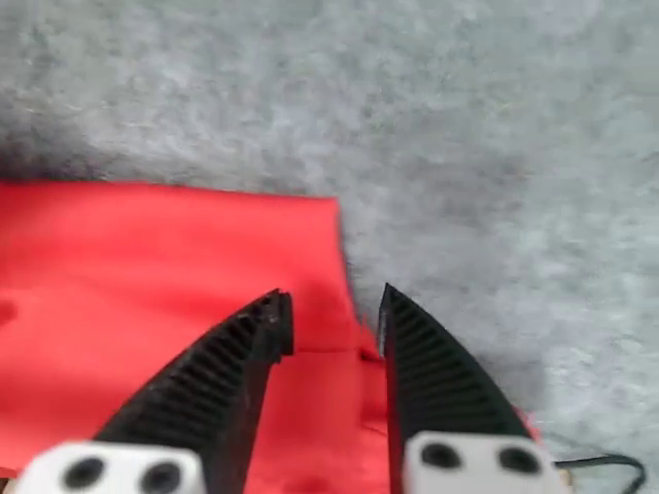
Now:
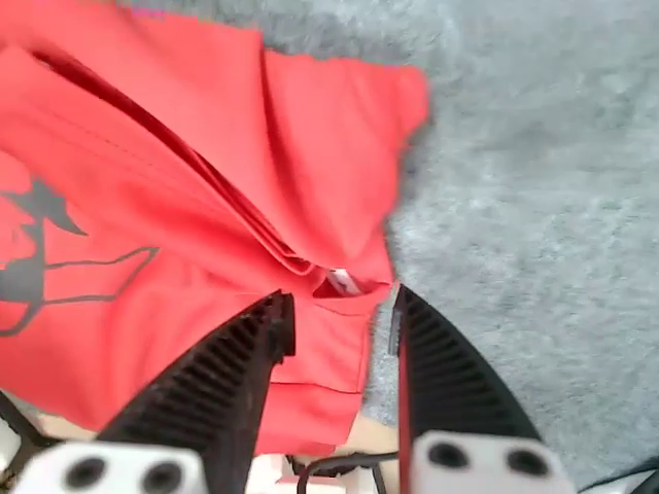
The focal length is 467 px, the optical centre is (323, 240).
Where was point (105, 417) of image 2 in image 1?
hidden
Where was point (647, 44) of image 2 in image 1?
out of view
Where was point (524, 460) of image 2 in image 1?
on the gripper
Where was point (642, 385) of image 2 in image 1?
out of view
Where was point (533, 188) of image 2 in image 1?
out of view
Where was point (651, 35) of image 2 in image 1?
out of view
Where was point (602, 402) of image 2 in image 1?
out of view
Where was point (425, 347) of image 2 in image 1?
on the gripper
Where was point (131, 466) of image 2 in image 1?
on the gripper
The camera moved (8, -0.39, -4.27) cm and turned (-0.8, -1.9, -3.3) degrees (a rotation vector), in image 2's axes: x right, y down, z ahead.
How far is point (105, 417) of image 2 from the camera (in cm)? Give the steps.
Same point in image 1: hidden, so can't triangulate
Estimated depth ~ 25.5 cm
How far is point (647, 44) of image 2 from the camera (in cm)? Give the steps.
Same point in image 1: out of view, so can't triangulate
Estimated depth ~ 14.1 cm
